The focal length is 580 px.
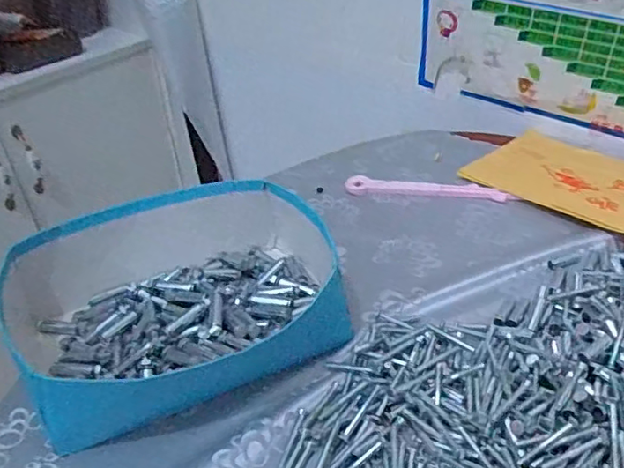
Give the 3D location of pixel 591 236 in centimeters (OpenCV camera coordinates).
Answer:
(33.7, 0.4, 68.9)

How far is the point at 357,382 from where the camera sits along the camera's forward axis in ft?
1.689

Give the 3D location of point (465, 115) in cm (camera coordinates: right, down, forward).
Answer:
(26.2, -19.8, 100.0)

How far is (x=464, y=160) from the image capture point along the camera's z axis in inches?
33.90

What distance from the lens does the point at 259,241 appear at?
0.709 m

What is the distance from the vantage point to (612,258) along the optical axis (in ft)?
2.101

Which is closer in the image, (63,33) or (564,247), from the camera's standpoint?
(564,247)

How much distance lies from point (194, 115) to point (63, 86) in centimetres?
30.8

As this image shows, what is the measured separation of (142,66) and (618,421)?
3.863 ft

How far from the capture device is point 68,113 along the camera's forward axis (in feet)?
3.967

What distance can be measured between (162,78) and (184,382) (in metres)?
0.986

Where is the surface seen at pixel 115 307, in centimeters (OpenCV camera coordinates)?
(-19.8, 7.5, 59.9)

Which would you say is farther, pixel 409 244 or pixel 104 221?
pixel 409 244

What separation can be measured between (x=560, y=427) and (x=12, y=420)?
46.9cm

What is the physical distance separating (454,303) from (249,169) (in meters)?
0.904

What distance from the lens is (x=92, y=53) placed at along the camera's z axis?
3.972ft

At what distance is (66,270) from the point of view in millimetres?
633

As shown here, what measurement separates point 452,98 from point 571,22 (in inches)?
8.90

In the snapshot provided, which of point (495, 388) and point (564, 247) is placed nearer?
point (495, 388)

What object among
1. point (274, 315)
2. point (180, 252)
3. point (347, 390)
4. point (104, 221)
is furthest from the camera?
point (180, 252)

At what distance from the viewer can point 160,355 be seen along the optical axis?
1.744 ft

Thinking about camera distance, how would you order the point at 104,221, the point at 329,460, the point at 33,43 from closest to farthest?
the point at 329,460 < the point at 104,221 < the point at 33,43

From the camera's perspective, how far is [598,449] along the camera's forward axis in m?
0.418
